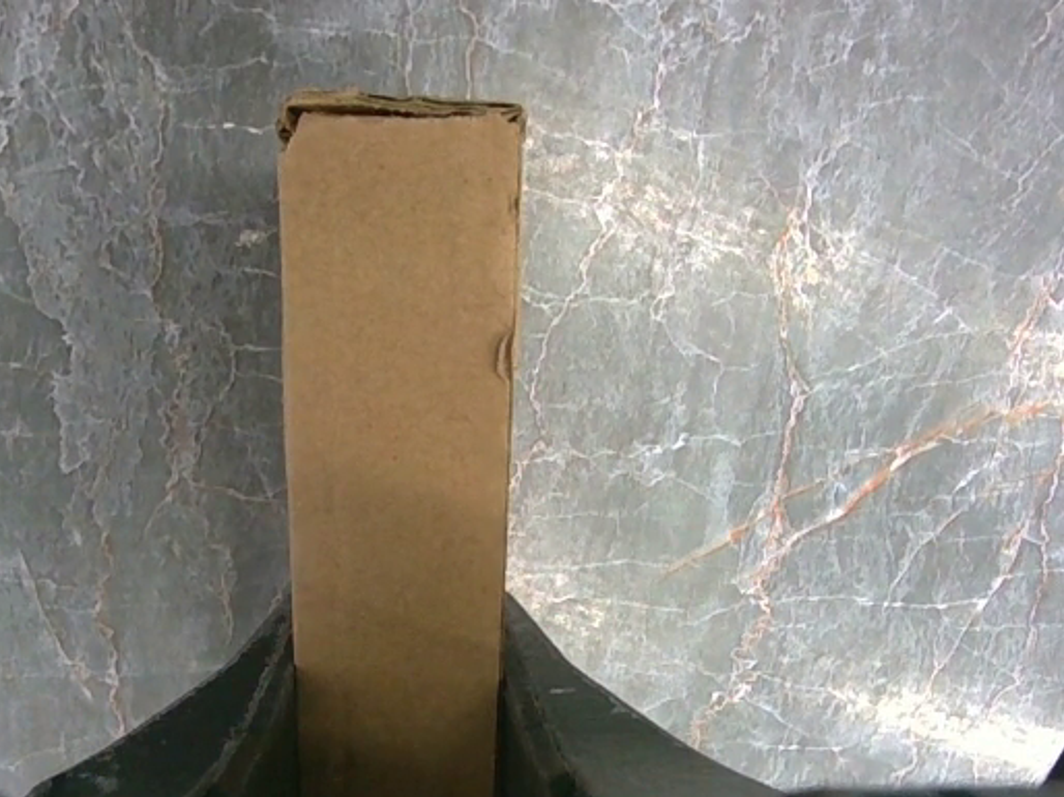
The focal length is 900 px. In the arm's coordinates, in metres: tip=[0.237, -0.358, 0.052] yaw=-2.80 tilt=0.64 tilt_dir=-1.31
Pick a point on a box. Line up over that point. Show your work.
Box: pixel (400, 166)
Where the gripper would land: (399, 611)
Gap right in the image ~ -0.002 m
Gap up in the image ~ 0.066 m
Image right, in the arm's axes = (cos(yaw), sin(yaw)) = (cos(-2.80), sin(-2.80)) = (-0.942, -0.335)
Image up, in the arm's axes = (-sin(yaw), cos(yaw)) = (0.335, -0.942)
Move = gap right * image right + gap up * image up = -0.002 * (-0.942, -0.335) + 0.066 * (0.335, -0.942) = (0.024, -0.062) m
Goal = tip + move = (0.237, -0.358) + (0.024, -0.062) = (0.261, -0.420) m
Length of the move = sqrt(0.024**2 + (-0.062)**2) = 0.066 m
Already lined up (within 0.02 m)? 0.066 >= 0.02, so no
